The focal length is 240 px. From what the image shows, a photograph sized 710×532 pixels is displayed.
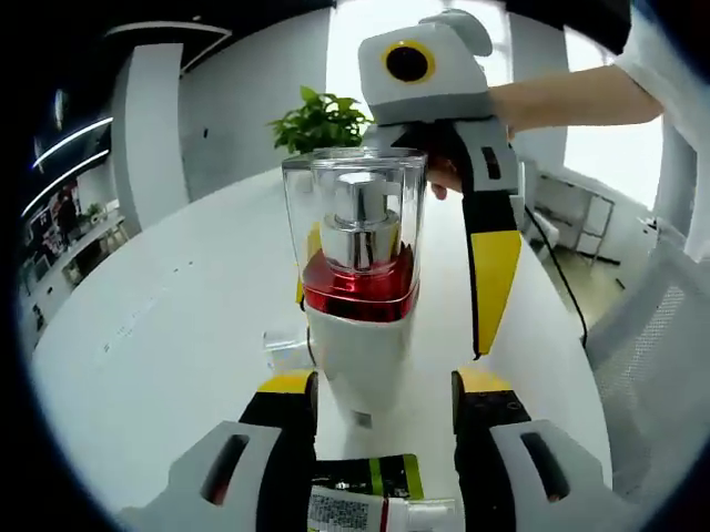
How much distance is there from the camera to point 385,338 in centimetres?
7.3

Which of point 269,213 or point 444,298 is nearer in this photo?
point 444,298

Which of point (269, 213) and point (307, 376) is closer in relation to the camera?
point (307, 376)

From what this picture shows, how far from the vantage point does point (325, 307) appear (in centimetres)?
7.0

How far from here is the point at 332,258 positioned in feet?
0.214

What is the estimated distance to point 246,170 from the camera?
214.1cm

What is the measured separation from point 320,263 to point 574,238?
8.711 ft

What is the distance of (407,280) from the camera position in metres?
0.071

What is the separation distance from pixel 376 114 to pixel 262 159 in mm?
2560

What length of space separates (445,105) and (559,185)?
228.2 centimetres

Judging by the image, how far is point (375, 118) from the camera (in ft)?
0.431

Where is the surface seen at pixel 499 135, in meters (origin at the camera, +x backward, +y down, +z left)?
(-0.099, -0.074, -0.066)

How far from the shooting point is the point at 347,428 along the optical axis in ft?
0.459

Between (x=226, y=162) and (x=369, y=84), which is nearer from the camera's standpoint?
(x=369, y=84)

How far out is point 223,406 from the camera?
139mm

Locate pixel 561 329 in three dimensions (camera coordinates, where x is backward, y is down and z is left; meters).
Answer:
(-0.208, 0.066, -0.216)

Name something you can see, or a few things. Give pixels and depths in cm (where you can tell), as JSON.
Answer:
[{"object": "upright pump bottle", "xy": [357, 283], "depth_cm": 6.6}, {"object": "white table", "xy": [166, 333]}]

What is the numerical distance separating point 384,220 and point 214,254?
1.361 ft
